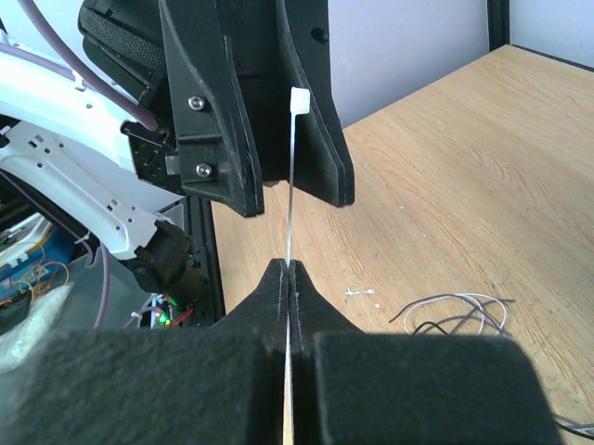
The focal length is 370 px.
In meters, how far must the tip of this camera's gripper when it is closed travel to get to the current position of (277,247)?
0.463

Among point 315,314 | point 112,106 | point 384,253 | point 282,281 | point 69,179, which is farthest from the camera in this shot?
point 384,253

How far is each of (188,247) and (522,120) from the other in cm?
56.8

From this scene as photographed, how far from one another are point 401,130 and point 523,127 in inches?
8.08

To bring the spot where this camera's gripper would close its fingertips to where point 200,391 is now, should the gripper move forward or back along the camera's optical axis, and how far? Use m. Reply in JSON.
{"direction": "back", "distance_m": 0.115}

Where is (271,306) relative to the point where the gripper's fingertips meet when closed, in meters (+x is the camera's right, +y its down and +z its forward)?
(-0.001, 0.003, -0.055)

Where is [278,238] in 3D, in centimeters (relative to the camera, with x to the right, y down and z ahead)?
(-3.5, 2.4, 62.4)

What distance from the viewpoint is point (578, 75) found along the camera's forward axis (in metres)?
0.601

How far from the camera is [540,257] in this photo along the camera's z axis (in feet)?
1.378

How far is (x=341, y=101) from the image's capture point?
32.04 inches

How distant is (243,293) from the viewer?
0.569m

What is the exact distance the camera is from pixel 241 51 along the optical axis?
0.159 m

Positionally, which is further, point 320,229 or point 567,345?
point 320,229

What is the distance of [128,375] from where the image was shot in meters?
0.031

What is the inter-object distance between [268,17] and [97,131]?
20.8 cm

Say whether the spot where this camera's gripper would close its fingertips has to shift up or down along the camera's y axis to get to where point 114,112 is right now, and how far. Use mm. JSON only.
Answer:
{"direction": "up", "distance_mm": 108}

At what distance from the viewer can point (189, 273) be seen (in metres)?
0.564

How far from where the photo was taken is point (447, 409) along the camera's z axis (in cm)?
2.8

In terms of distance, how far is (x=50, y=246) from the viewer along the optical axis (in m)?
0.767

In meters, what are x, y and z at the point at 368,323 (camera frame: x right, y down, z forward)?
(0.085, 0.122, 0.451)

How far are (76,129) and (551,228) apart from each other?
0.520 m

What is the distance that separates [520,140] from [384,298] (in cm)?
33.4

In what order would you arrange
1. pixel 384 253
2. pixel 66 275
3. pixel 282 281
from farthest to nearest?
pixel 66 275
pixel 384 253
pixel 282 281

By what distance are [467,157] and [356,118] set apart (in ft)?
1.098

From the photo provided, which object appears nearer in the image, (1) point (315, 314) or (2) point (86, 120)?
(1) point (315, 314)

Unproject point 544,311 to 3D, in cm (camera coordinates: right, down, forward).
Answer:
(25.8, 9.2, 37.9)

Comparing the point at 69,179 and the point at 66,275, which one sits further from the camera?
the point at 66,275
